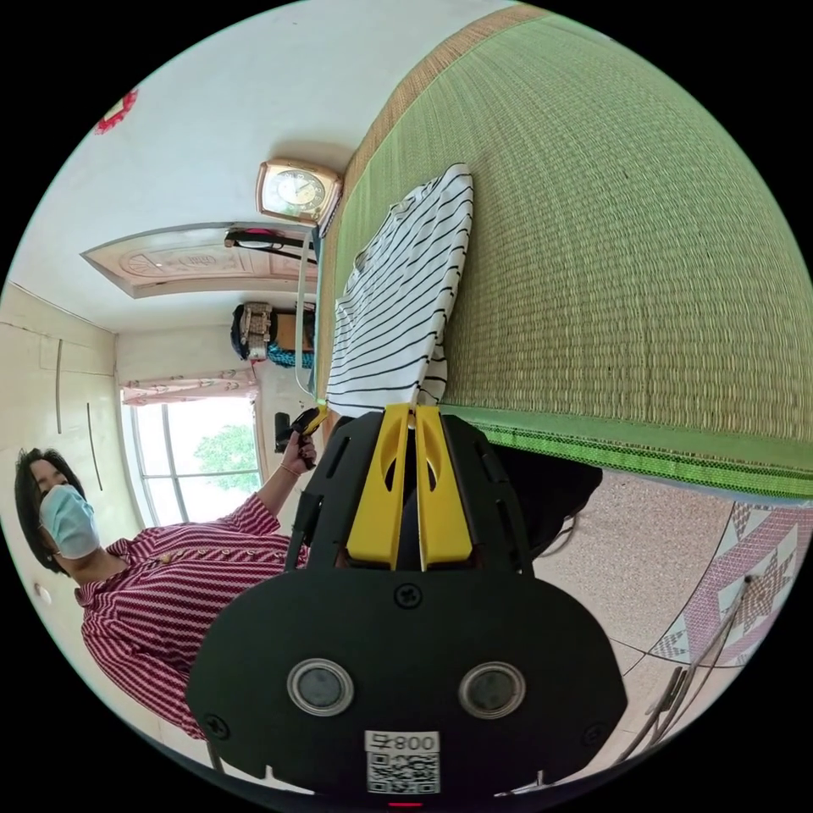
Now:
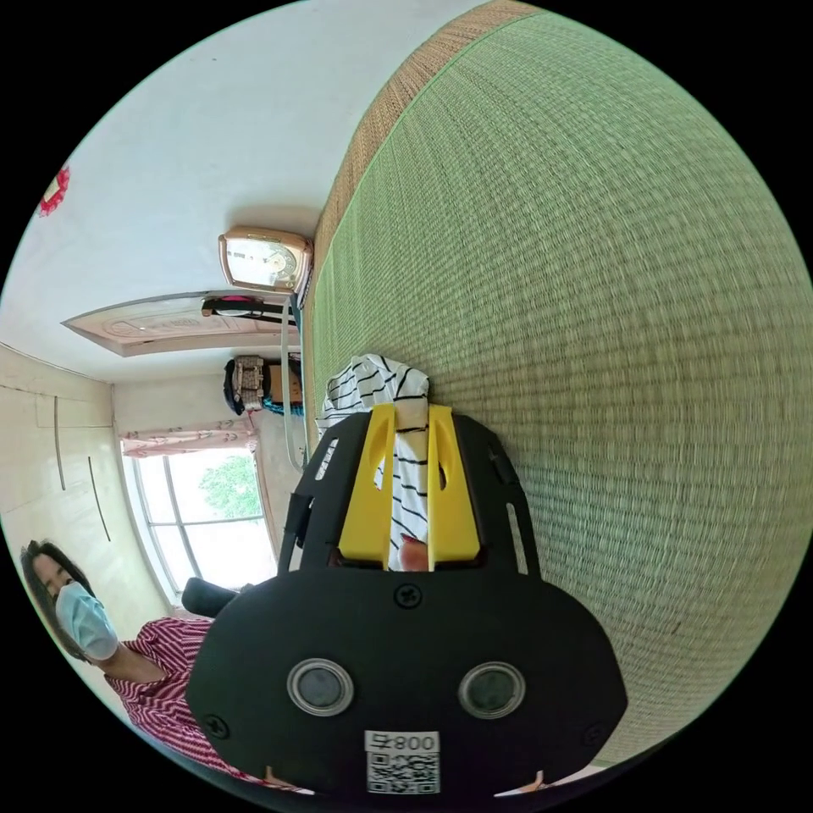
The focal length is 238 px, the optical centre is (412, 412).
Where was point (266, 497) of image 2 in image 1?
[262, 449]
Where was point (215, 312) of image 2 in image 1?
[237, 243]
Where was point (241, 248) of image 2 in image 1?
[278, 177]
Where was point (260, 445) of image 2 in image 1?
[260, 395]
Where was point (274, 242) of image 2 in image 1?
[309, 172]
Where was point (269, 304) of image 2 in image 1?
[290, 238]
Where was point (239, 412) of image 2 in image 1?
[244, 355]
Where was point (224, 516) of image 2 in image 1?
[219, 469]
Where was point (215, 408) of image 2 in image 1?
[219, 357]
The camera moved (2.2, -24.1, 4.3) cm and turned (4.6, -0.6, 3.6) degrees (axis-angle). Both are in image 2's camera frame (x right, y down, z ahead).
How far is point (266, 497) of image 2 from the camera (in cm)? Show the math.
Match in image 1: (262, 449)
Lens distortion: too large to triangulate
Estimated depth ≈ 229.0 cm
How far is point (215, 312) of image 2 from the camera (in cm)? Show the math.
Match in image 1: (237, 243)
Lens distortion: too large to triangulate
Estimated depth ≈ 83.8 cm
